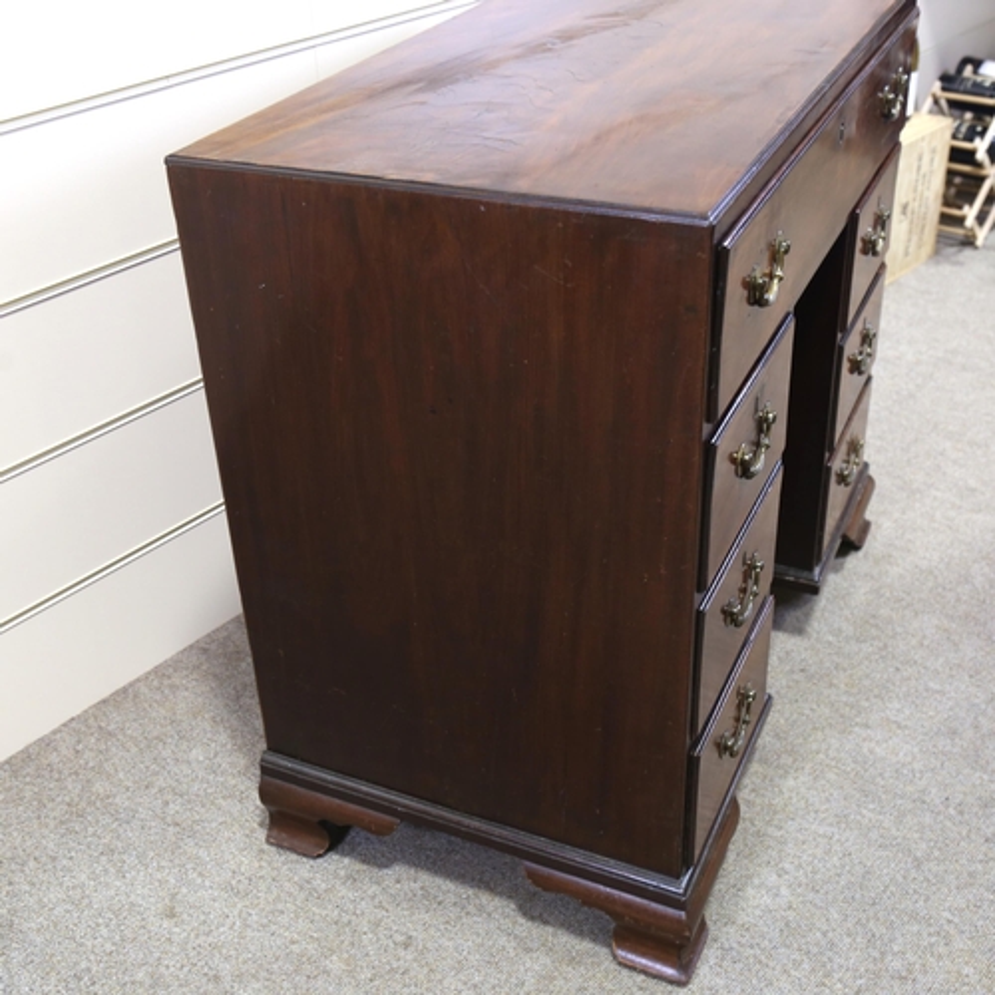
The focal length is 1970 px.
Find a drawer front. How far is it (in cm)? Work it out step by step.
Location: (800, 215)
Edge pixels: (713, 410), (912, 24)
Span in pixels = sqrt((912 - 713)^2 + (410 - 24)^2) = 434 px
Physical span ≈ 44.8 cm
Distance = focal length * physical span / span in pixels = 1970 * 44.8 / 434 = 203.4 cm
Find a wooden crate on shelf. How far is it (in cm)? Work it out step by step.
Location: (918, 192)
Edge pixels: (904, 273), (932, 114)
Span in pixels = sqrt((932 - 904)^2 + (273 - 114)^2) = 161 px
Physical span ≈ 30.8 cm
Distance = focal length * physical span / span in pixels = 1970 * 30.8 / 161 = 376.9 cm
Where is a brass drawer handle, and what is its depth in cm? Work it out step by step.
Location: (759, 450)
Edge pixels: (743, 478), (769, 402)
Span in pixels = sqrt((769 - 743)^2 + (478 - 402)^2) = 80 px
Physical span ≈ 8.0 cm
Distance = focal length * physical span / span in pixels = 1970 * 8.0 / 80 = 197.0 cm
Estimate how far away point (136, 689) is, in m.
2.611
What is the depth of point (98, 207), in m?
2.347
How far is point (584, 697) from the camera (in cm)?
202.8
